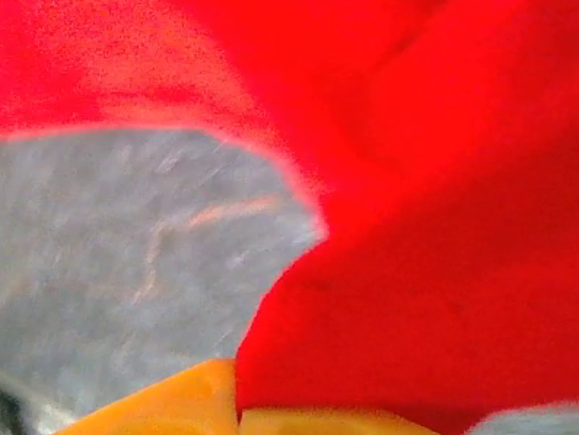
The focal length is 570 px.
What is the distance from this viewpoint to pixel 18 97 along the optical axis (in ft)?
0.887

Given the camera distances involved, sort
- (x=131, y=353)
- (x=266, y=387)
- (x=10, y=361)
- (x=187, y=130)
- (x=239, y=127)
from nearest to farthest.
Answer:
(x=266, y=387), (x=239, y=127), (x=187, y=130), (x=131, y=353), (x=10, y=361)

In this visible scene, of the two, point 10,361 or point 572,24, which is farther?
point 10,361

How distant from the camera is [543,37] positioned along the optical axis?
0.524ft

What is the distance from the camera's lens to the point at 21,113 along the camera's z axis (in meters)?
0.276

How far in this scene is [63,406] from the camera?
41.0 cm

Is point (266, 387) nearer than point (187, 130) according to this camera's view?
Yes

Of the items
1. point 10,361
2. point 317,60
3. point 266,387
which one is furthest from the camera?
point 10,361

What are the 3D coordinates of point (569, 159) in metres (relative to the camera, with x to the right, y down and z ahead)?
(0.077, -0.016, 0.163)

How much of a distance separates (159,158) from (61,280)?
135 millimetres

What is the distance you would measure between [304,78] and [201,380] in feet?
0.436

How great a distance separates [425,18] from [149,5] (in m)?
0.107

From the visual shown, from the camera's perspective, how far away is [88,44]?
9.49 inches

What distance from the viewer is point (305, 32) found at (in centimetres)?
19.2

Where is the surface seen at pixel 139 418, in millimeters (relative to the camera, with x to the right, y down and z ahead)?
(-19, 25, 72)

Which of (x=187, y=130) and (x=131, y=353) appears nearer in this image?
(x=187, y=130)

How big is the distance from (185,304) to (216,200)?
68 millimetres

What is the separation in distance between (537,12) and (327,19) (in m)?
0.064

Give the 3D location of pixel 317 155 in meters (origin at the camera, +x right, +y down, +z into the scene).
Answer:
(0.009, -0.021, 0.196)

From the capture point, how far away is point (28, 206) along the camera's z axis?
34.3 centimetres

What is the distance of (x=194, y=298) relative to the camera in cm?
29.5

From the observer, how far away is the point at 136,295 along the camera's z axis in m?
0.320

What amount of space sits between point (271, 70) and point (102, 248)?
0.172 m
